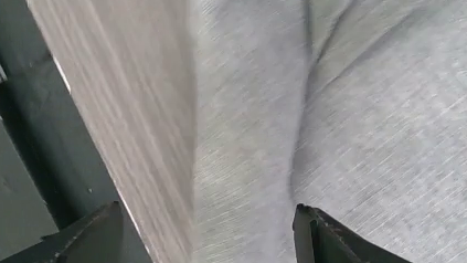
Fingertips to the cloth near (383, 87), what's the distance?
The cloth lies roughly 10.5 cm from the fingertips.
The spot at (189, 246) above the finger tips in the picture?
No.
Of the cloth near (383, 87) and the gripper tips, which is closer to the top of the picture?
The cloth near (383, 87) is nearer the top of the picture than the gripper tips.
